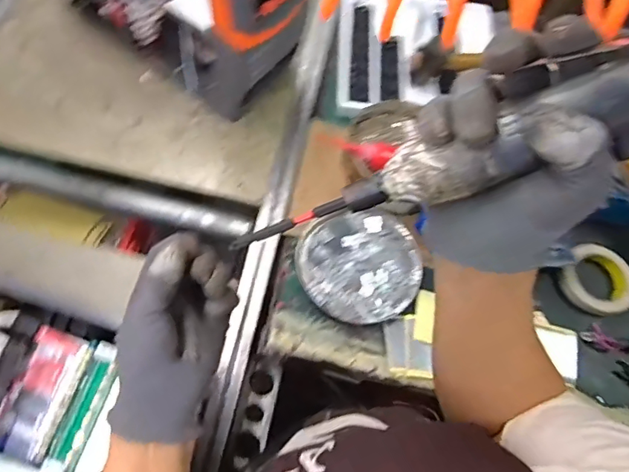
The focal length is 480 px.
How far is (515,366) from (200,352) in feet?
0.750

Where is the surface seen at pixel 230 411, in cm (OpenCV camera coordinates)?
(-12.3, 24.9, 68.4)

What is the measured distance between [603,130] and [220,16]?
1.857 ft

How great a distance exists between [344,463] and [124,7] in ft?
2.511

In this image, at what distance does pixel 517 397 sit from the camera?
1.208ft

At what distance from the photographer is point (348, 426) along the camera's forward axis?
1.146 feet

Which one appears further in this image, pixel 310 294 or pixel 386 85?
pixel 386 85

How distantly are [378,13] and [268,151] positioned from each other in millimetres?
388

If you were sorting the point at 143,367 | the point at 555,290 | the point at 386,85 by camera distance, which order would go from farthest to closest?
the point at 386,85
the point at 555,290
the point at 143,367

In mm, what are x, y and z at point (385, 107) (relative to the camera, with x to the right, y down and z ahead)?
(122, -228, 861)

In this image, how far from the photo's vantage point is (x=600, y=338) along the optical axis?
79.5 centimetres

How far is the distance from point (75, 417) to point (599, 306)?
0.773 metres

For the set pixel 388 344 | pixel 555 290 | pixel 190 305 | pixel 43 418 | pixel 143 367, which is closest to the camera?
pixel 143 367

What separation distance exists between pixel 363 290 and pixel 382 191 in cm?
49.4

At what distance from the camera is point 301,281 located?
0.745m

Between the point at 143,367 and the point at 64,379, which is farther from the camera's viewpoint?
the point at 64,379

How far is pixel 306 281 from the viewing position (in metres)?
0.746

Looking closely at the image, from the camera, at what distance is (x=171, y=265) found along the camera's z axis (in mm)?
326

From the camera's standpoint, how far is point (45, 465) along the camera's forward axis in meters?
0.456

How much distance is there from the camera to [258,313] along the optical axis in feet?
2.448

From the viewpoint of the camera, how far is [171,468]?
32.0cm

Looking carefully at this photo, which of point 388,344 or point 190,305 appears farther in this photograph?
point 388,344

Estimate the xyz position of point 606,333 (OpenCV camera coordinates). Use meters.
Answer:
(0.452, 0.152, 0.803)
